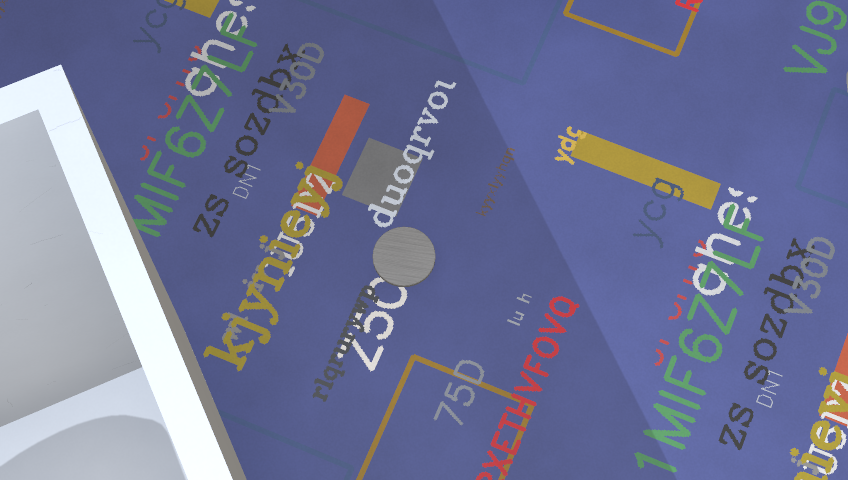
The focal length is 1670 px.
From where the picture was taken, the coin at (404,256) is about 632 millimeters away.
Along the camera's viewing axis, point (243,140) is 652 millimeters out.
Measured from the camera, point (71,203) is 470 millimeters away.
